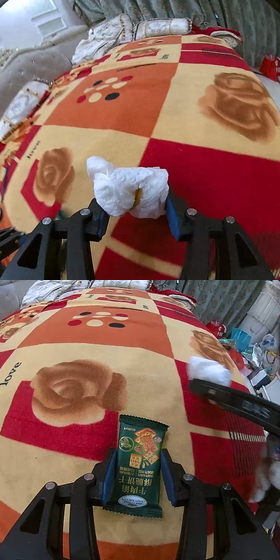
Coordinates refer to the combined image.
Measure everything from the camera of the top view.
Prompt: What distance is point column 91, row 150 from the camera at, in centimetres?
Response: It's 18.2 cm away.

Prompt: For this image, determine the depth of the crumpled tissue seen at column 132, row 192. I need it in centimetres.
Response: I'd say 8.1 cm.

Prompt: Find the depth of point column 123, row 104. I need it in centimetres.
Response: 23.1 cm or so.

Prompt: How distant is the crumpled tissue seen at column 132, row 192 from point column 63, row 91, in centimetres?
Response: 50.5 cm

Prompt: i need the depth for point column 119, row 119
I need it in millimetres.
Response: Somewhere near 208 mm.

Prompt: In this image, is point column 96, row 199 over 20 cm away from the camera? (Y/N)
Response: N

